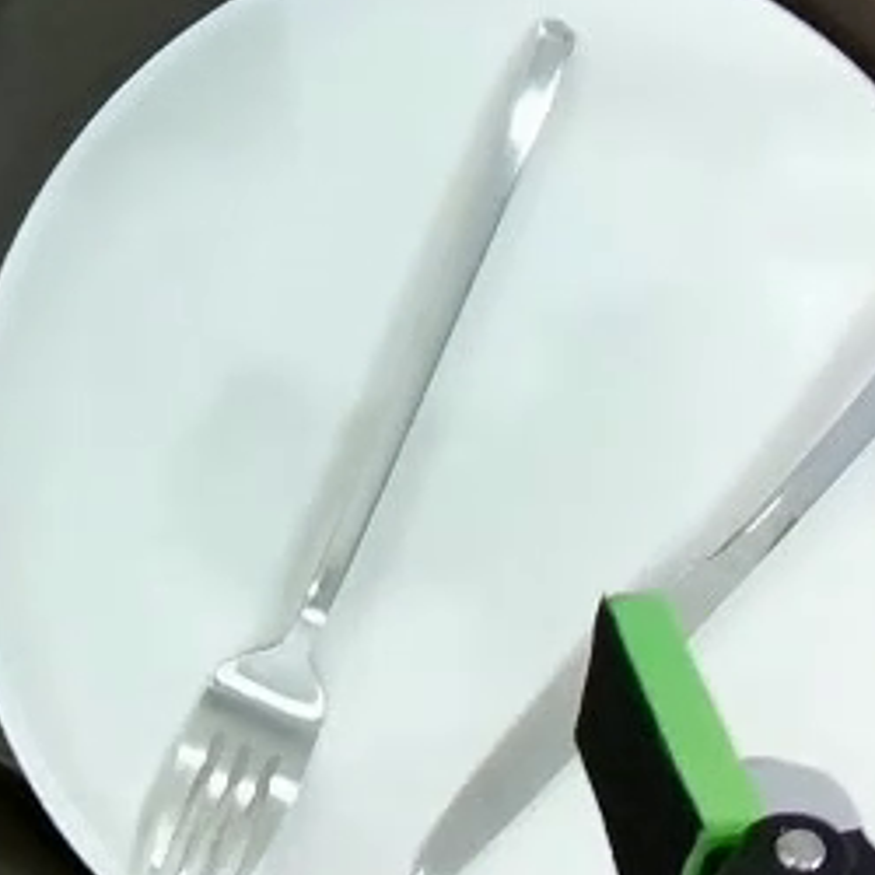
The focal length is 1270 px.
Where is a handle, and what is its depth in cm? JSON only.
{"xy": [470, 225], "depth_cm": 29.3}
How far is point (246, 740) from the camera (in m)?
0.27
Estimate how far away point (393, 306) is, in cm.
29.0
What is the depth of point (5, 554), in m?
0.26
